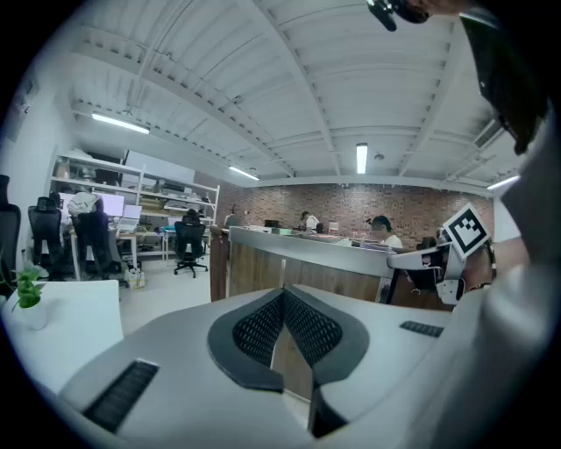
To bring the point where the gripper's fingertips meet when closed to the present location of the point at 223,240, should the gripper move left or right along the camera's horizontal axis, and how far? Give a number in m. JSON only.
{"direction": "left", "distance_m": 0.364}

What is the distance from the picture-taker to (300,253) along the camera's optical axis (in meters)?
0.470

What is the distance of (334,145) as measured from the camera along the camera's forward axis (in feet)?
8.197

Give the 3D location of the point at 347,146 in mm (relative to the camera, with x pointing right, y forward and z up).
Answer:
(1374, 2422, 1581)

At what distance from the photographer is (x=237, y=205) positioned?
5.428 metres

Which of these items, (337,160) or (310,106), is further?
(337,160)

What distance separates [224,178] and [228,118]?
2.608 m

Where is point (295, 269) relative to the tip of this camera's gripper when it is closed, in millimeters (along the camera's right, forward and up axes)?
(43, 374, -133)

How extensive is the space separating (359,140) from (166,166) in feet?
22.098

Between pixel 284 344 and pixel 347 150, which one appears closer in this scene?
pixel 284 344

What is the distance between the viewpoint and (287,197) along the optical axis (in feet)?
14.280

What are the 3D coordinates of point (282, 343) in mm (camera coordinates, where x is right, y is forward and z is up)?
(1, 490, -577)

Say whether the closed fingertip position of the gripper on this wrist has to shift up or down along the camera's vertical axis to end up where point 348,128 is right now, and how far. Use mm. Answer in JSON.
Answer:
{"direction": "up", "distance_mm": 1669}

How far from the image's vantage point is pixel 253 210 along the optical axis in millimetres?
4991

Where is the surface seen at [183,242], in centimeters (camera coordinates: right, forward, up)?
(-163.2, 187.9, -36.1)

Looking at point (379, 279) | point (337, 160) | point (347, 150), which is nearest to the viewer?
point (379, 279)

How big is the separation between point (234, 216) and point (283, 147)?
360.5cm

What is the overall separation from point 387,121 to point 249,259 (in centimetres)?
267.2

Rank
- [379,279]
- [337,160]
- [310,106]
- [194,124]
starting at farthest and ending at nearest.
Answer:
1. [337,160]
2. [194,124]
3. [310,106]
4. [379,279]

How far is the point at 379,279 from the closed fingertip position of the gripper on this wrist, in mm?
387

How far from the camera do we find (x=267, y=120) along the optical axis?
6.561ft

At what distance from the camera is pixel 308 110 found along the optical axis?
1.691m

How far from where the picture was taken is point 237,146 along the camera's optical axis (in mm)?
2947

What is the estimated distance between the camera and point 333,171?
11.996 ft

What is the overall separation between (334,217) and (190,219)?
339.8 cm

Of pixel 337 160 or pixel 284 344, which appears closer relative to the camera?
pixel 284 344

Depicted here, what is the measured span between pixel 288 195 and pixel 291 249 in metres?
3.953
